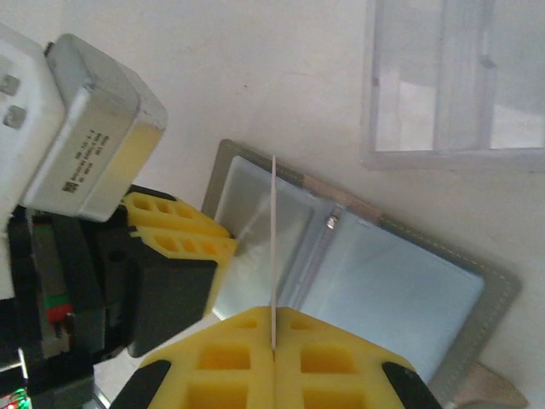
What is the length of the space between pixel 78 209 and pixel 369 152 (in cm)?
12.1

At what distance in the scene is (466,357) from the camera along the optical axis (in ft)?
0.452

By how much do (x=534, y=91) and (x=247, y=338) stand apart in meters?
0.133

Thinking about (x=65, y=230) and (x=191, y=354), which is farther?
(x=65, y=230)

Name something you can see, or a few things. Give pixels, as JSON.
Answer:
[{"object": "thin credit card", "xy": [273, 247]}, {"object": "clear plastic case", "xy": [451, 77]}]

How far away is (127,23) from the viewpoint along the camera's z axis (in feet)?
0.820

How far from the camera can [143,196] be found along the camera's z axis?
0.545 feet

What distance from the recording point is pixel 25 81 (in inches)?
3.11

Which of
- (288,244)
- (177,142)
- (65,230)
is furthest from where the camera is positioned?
(177,142)

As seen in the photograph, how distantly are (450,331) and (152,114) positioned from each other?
0.143 m

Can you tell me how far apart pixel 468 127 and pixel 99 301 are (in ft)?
0.489

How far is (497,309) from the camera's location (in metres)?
0.131

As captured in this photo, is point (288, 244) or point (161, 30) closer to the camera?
point (288, 244)

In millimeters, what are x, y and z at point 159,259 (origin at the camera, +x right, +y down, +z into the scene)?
(-43, 21, 130)

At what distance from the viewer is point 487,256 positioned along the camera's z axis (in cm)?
13.3

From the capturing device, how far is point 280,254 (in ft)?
0.596

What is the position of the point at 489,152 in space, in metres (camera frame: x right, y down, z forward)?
(0.086, -0.020, 0.130)

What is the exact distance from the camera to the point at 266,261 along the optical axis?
0.602 feet
